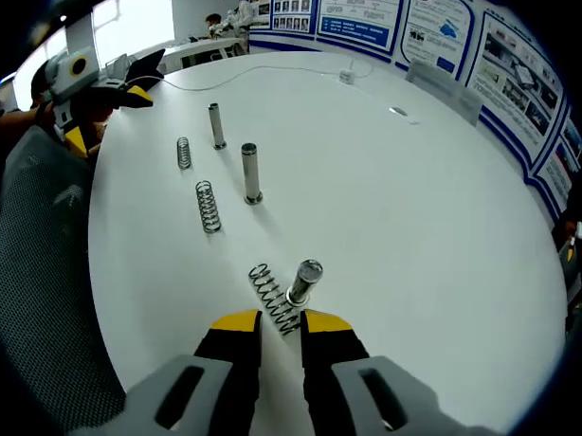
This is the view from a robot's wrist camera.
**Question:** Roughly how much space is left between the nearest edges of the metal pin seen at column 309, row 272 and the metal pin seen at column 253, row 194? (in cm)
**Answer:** 8.3

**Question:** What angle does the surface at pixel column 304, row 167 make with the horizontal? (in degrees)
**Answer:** 0

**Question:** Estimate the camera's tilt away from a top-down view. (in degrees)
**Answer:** 34

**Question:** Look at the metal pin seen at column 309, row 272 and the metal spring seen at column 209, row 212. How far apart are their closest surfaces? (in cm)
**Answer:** 7.6

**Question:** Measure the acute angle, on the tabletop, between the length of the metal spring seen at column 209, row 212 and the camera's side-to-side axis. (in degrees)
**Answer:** 66

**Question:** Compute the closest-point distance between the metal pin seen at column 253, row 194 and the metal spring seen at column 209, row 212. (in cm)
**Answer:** 2.6

